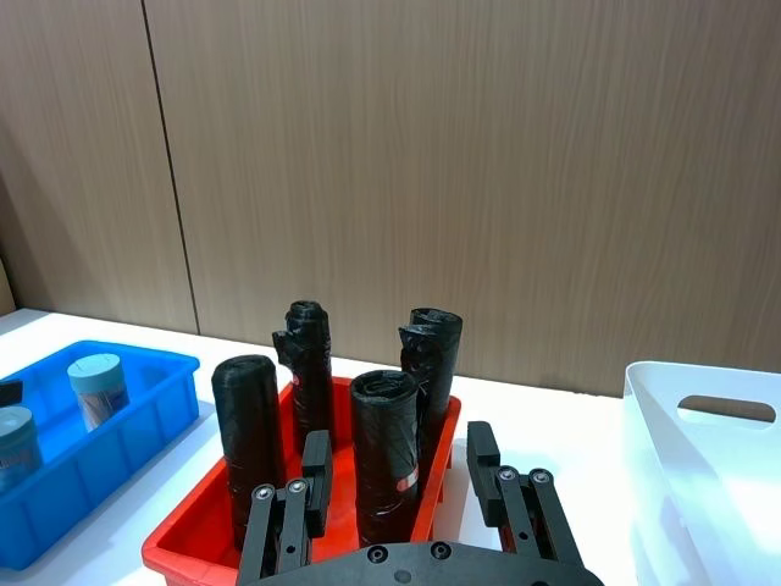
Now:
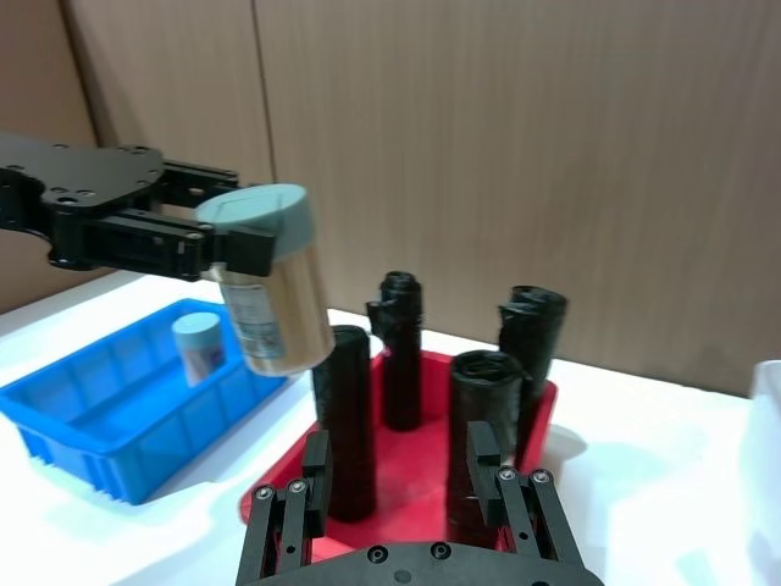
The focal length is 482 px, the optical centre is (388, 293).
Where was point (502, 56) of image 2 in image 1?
[394, 97]
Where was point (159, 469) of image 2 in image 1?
[51, 525]
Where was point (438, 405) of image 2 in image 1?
[348, 429]
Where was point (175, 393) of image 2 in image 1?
[71, 441]
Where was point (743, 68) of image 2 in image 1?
[594, 113]
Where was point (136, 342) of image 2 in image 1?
[24, 390]
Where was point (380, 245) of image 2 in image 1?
[289, 277]
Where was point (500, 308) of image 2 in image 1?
[401, 330]
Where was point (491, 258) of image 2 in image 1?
[396, 284]
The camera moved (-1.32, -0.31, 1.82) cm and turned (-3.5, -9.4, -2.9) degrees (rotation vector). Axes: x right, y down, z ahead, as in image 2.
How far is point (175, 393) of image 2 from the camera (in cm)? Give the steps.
Match in image 1: (71, 441)
Lens distortion: small
With the camera's turn undone = (71, 441) rotated by (3.5, 9.4, 2.9) degrees = (172, 385)
Parallax in y = 385 - 393 = -8 px, too small to triangulate
Depth ~ 54.8 cm
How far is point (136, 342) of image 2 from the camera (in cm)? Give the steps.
Match in image 1: (24, 390)
Lens distortion: small
With the camera's turn undone = (24, 390) rotated by (3.5, 9.4, 2.9) degrees = (135, 337)
Parallax in y = 337 - 342 = -5 px, too small to triangulate
Depth ~ 55.3 cm
